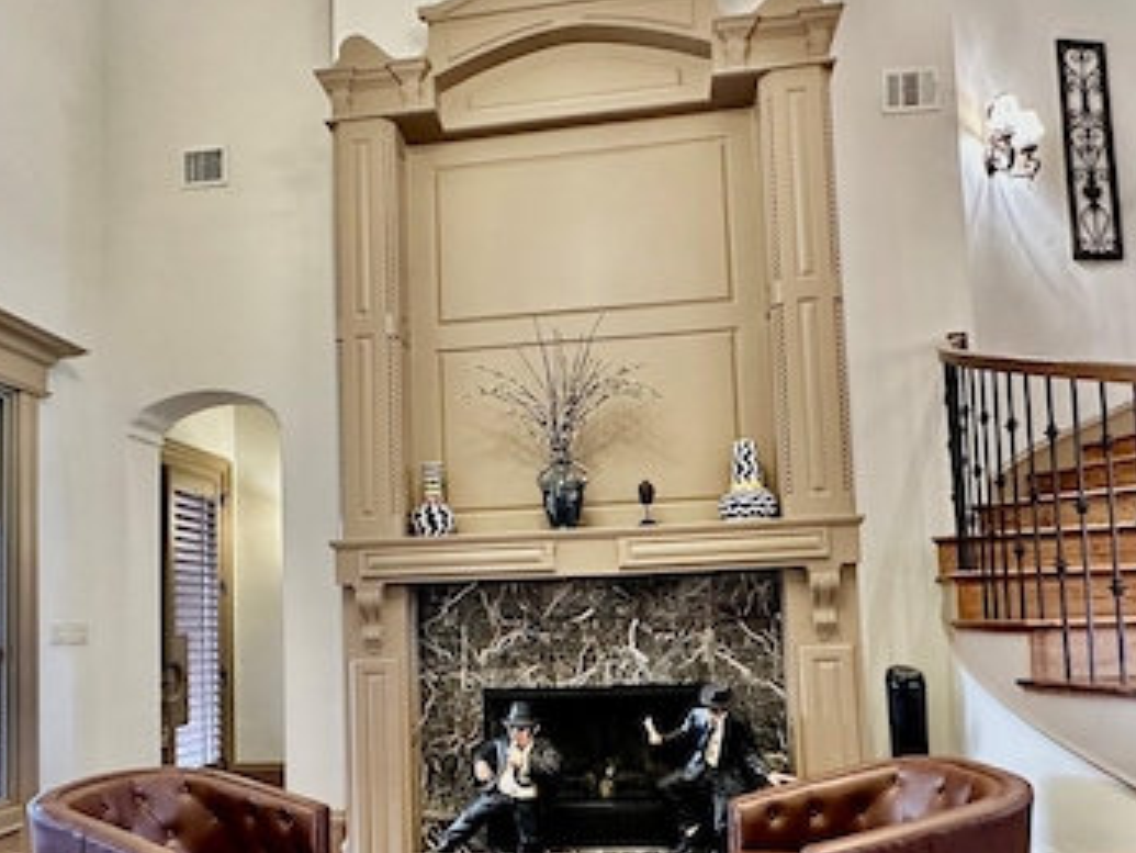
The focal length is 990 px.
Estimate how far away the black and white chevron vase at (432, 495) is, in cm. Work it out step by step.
Endpoints: (432, 461), (432, 538)
Physical size ≈ 38.5 cm
Size in pixels = 538 - 461 = 77 px
Depth = focal length · physical size / size in pixels = 990 · 38.5 / 77 = 495.0 cm
